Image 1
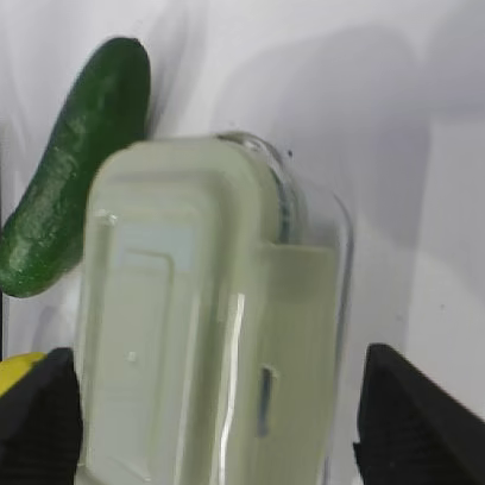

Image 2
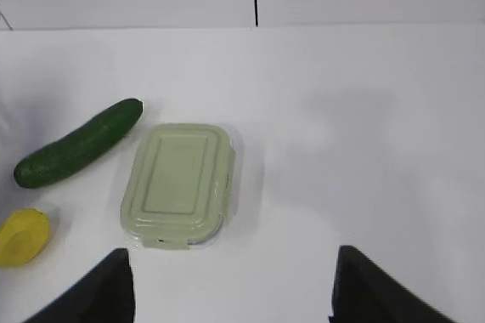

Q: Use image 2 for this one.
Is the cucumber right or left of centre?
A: left
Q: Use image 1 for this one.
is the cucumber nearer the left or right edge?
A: left
